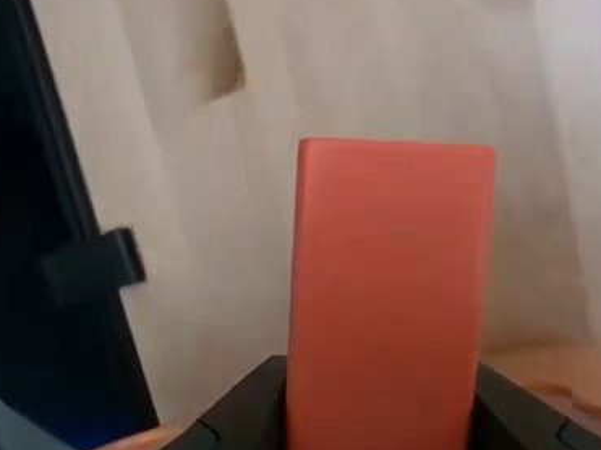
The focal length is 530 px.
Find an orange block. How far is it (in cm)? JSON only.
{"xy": [394, 217], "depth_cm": 7.9}
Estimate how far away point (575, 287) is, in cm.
15.9
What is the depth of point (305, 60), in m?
0.176
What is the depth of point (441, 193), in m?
0.079
